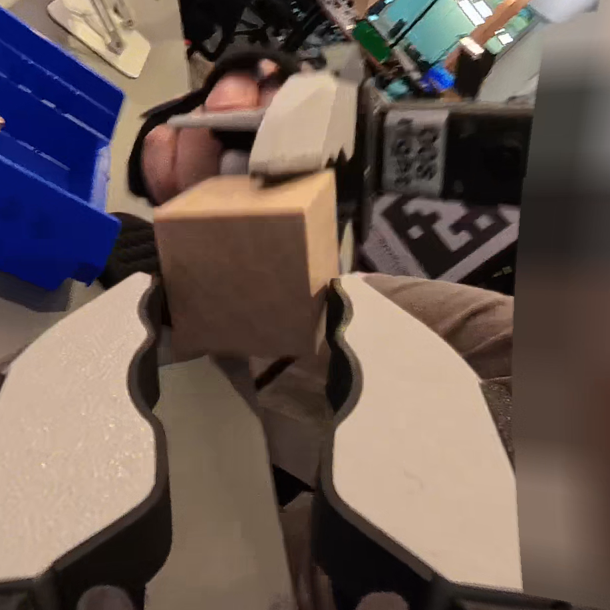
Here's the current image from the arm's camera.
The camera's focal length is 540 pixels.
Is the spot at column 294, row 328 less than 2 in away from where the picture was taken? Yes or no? no
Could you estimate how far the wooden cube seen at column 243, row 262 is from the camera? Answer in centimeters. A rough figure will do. about 12 cm
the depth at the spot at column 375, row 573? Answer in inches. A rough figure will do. about 3 in
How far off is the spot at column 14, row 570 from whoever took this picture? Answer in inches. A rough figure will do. about 2 in
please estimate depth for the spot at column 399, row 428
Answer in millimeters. about 85 mm
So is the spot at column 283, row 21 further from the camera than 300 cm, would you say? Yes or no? yes
